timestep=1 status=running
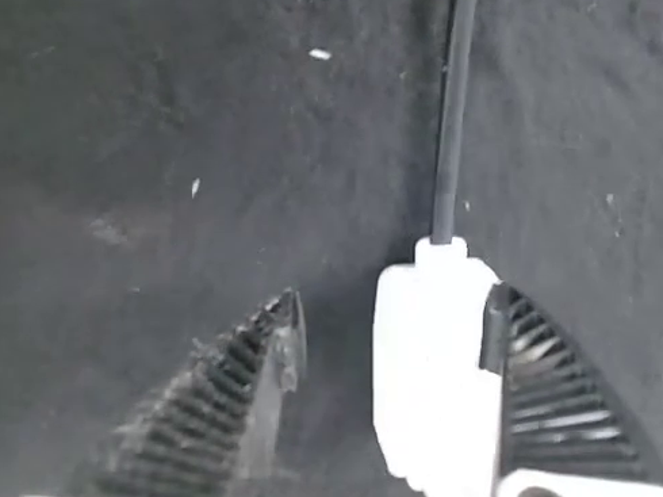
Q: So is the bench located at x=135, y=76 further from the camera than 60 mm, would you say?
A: yes
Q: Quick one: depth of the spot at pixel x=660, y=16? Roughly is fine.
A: about 130 mm
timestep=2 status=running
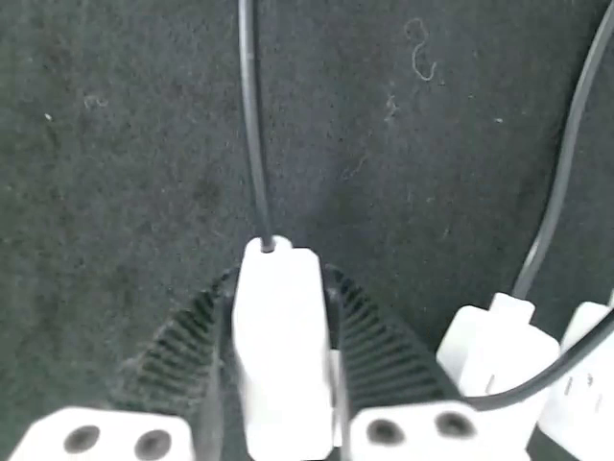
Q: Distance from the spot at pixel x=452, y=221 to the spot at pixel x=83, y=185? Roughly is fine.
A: about 119 mm
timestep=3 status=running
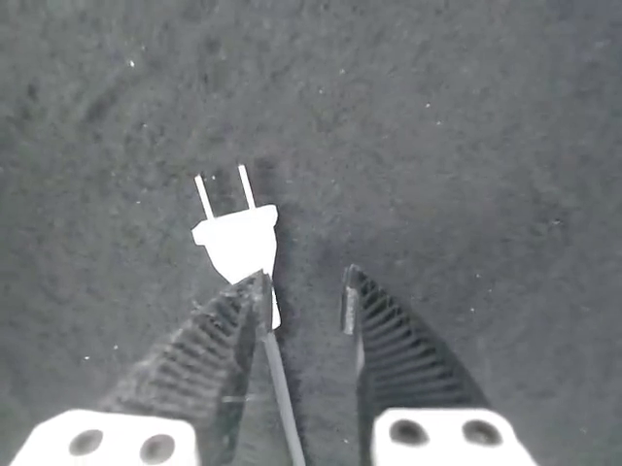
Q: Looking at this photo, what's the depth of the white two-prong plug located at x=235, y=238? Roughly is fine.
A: about 136 mm
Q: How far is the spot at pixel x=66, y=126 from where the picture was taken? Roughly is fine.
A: about 127 mm
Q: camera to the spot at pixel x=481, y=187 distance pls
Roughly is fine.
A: about 136 mm
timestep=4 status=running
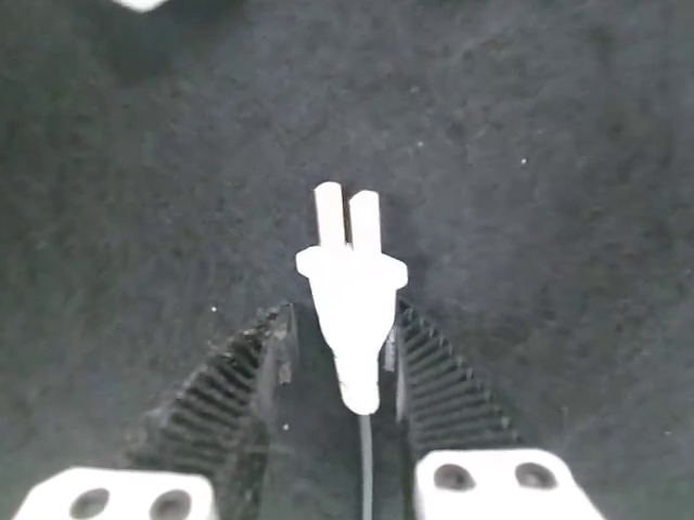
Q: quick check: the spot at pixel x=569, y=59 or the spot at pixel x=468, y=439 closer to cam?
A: the spot at pixel x=468, y=439
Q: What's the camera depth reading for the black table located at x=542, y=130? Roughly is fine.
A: about 108 mm
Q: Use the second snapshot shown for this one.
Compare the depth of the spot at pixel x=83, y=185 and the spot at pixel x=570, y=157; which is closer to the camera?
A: the spot at pixel x=83, y=185
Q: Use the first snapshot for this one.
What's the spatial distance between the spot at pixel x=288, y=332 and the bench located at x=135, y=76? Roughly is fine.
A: about 59 mm
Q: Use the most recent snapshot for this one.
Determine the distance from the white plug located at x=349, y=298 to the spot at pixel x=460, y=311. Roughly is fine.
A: about 34 mm
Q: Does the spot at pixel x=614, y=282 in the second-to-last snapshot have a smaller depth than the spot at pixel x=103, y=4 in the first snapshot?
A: no
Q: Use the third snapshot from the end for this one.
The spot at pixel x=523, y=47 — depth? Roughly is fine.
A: about 147 mm
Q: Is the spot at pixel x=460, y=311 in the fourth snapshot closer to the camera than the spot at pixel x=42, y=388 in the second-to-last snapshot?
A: yes
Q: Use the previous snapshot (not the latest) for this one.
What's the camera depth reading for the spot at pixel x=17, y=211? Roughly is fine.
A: about 134 mm
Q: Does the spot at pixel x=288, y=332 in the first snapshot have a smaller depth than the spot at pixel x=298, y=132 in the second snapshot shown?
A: yes
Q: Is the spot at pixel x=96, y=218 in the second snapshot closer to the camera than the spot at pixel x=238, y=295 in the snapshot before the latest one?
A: no
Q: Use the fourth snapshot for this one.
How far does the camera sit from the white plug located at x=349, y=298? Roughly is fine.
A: about 101 mm
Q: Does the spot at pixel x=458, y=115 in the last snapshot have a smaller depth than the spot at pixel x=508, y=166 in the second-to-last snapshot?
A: yes
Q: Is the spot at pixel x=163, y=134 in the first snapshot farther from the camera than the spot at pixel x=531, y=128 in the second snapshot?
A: no
